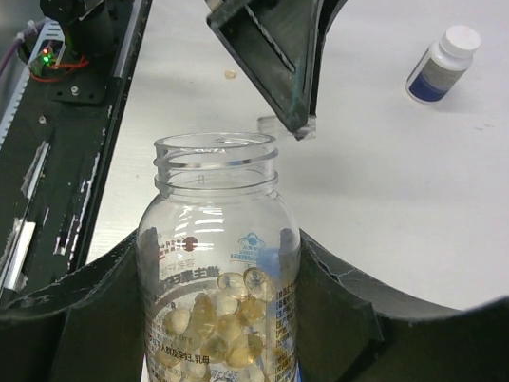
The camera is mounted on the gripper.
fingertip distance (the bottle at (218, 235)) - 51 millimeters
